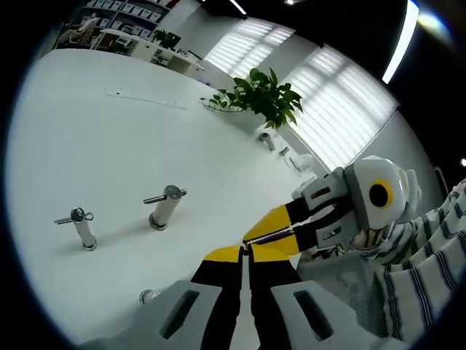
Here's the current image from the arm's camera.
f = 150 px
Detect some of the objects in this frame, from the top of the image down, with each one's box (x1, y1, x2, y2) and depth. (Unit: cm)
window blind: [285, 46, 397, 171]; 182.1 cm
green potted plant: [201, 69, 302, 129]; 68.7 cm

